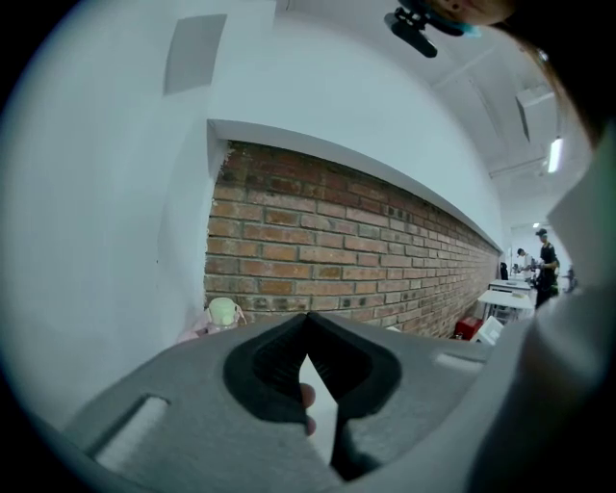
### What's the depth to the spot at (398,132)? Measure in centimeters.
~47.2 cm

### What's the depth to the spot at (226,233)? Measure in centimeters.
~41.8 cm

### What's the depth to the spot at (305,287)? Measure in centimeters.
~48.8 cm

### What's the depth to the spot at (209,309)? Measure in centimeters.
~30.2 cm

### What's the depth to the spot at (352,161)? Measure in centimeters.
~45.9 cm

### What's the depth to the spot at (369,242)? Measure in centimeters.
~57.6 cm

